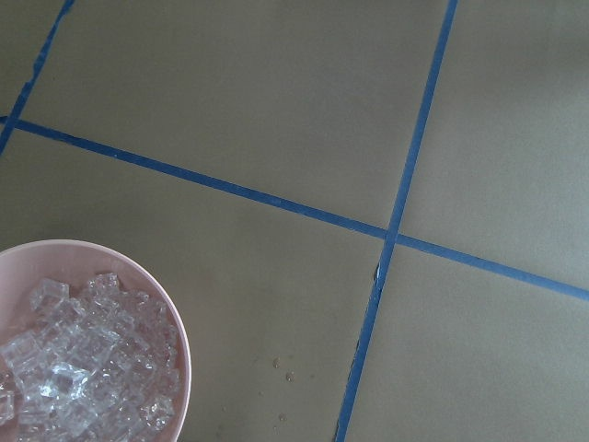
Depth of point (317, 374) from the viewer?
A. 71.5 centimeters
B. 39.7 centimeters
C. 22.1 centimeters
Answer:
B
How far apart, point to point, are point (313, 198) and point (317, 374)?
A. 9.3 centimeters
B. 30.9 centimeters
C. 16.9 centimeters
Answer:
C
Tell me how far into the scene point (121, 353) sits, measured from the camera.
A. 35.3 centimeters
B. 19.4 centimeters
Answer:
A
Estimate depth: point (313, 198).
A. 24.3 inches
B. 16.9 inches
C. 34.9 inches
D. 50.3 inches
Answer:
B
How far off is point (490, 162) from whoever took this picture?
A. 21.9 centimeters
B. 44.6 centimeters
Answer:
B
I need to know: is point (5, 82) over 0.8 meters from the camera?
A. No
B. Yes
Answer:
A
